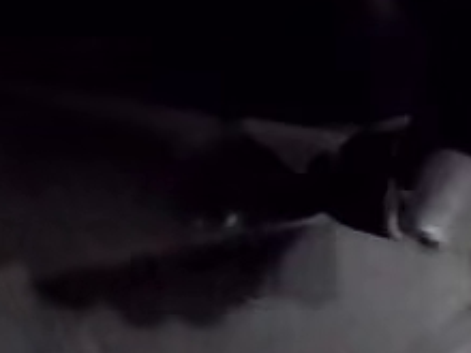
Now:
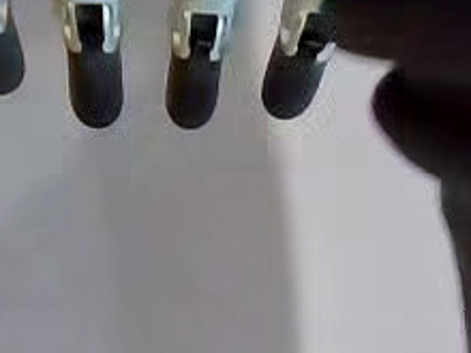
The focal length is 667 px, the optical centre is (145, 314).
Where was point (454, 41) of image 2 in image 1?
on the gripper
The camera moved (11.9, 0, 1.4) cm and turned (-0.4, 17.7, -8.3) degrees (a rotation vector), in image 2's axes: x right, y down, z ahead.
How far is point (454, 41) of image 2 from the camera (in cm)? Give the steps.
Match in image 1: it moves with the camera, so can't triangulate
Estimated depth ≈ 6.0 cm
